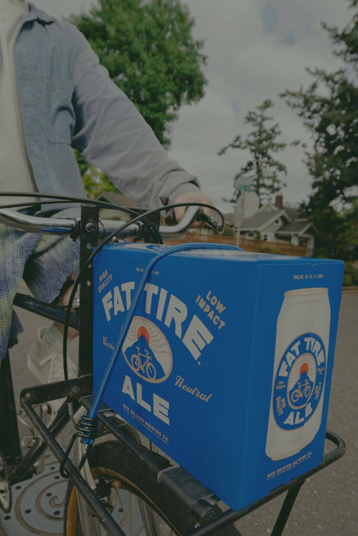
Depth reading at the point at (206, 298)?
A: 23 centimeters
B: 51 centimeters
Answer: B
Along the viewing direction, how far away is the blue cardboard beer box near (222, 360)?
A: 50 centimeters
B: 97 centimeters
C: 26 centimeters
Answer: A
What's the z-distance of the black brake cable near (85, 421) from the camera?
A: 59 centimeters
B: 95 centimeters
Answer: A
